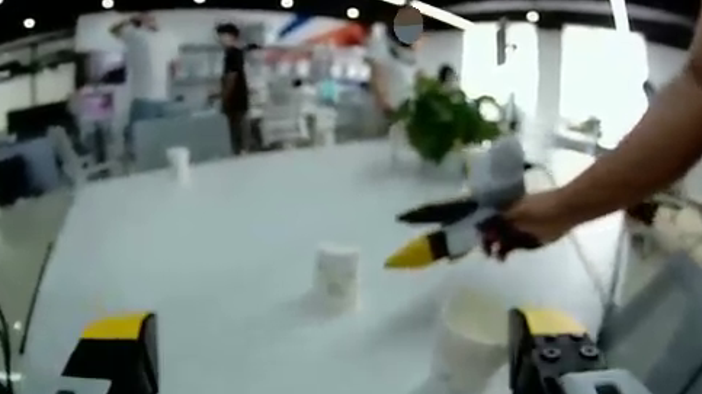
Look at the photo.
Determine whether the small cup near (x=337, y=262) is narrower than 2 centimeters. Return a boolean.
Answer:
false
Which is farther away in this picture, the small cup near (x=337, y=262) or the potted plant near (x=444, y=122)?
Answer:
potted plant
